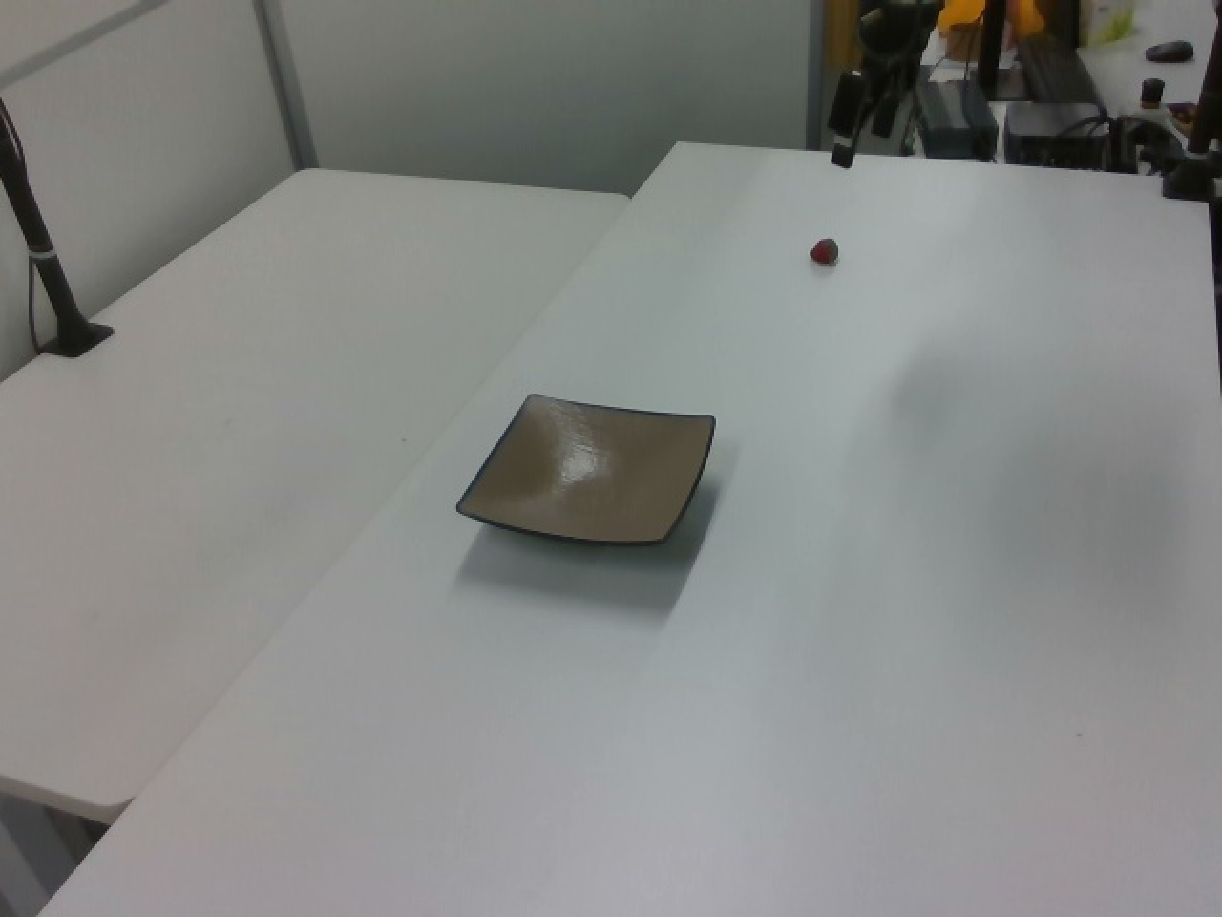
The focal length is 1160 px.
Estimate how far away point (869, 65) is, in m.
1.141
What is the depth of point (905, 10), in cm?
111.7
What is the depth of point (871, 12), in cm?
111.3
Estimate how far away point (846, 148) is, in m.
1.182
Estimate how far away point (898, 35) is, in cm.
111.3
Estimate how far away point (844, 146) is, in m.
1.182
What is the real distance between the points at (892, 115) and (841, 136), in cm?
10.1
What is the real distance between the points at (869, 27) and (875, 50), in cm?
2.2
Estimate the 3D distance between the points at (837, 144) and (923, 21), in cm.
14.0
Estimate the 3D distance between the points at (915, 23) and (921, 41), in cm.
2.2
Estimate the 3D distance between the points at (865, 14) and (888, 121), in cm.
15.3
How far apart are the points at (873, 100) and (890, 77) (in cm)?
2.7
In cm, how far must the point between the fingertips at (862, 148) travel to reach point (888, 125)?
4.6
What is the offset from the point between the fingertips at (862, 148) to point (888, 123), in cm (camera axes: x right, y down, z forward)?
3.2, -3.0, 1.4
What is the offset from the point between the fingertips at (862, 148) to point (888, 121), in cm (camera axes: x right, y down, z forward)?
3.1, -3.2, 1.3
